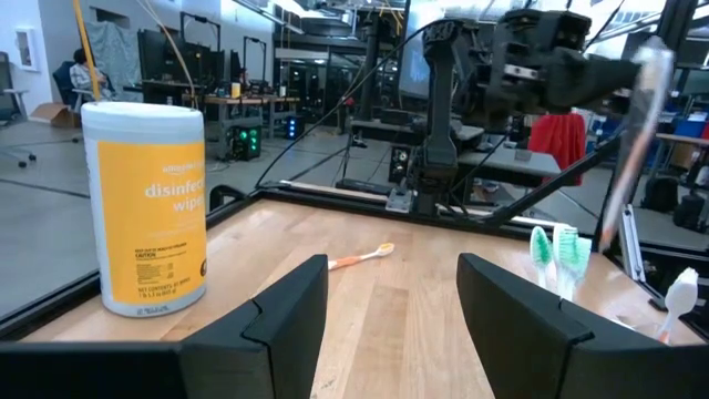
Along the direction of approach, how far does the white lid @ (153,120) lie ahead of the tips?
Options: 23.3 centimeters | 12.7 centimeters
23.3 centimeters
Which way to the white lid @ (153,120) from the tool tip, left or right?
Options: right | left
left
